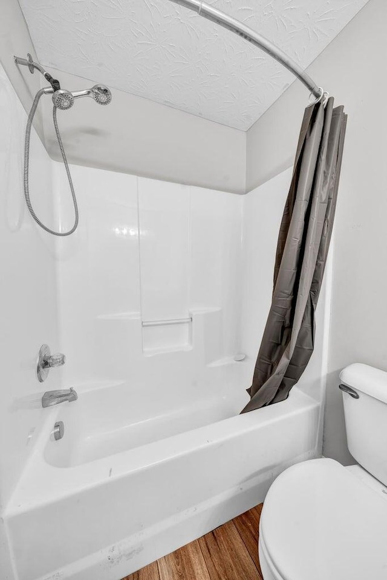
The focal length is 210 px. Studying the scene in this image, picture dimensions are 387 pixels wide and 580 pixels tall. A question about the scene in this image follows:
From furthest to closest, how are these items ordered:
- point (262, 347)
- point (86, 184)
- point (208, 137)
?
point (208, 137), point (86, 184), point (262, 347)

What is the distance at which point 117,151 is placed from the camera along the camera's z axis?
137 centimetres

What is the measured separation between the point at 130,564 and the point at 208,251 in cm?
155

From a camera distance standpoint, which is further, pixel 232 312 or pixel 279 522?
pixel 232 312

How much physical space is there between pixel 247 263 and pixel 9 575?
5.57 ft

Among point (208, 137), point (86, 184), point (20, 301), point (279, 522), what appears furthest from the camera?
point (208, 137)

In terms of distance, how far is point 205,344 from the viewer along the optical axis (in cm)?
160

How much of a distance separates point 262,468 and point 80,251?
145cm

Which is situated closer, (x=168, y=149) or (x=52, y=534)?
(x=52, y=534)

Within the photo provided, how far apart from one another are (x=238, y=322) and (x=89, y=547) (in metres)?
1.36

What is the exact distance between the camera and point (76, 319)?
1.29 metres

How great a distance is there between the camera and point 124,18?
3.09 ft

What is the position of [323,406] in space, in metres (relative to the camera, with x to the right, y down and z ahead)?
(0.66, 0.59, 1.08)

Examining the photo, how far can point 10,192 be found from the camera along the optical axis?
2.33 feet

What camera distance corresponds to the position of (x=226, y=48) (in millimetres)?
1060

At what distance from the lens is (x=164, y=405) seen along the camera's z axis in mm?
1471

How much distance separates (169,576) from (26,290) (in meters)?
1.18

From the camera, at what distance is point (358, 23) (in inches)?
36.5

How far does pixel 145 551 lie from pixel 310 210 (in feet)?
4.78

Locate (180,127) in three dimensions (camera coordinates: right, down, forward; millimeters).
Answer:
(-91, -1147, 1503)

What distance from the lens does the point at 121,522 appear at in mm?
713

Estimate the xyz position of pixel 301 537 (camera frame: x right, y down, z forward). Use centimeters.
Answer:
(29, 66, 57)

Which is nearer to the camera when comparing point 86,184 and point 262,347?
point 262,347
